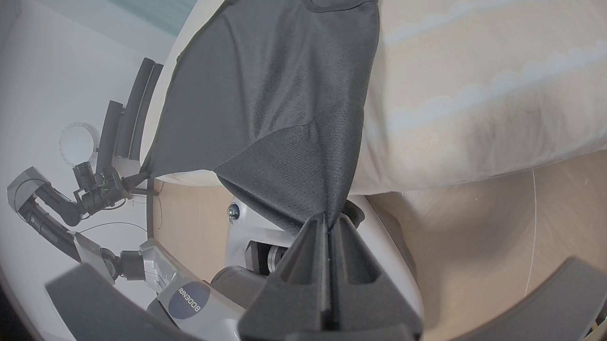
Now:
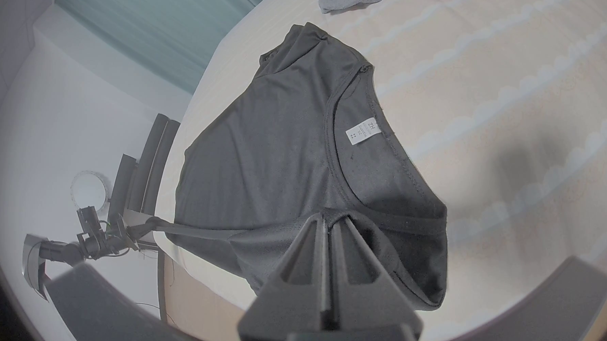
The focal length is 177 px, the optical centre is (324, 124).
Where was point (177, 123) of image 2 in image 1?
[162, 65]
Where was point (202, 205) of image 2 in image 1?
[189, 93]
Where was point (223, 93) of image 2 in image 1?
[215, 9]
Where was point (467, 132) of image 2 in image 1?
out of view
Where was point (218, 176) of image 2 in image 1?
[207, 63]
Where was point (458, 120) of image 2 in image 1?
out of view
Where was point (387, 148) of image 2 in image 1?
out of view
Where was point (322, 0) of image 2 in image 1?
out of view
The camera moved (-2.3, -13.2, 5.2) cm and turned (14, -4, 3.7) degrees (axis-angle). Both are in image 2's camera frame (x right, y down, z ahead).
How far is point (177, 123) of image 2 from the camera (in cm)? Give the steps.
Same point in image 1: (162, 65)
Lens distortion: too large to triangulate
Depth ≈ 186.6 cm
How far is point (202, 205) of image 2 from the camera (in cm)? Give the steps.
Same point in image 1: (189, 93)
Lens distortion: too large to triangulate
Depth ≈ 30.1 cm
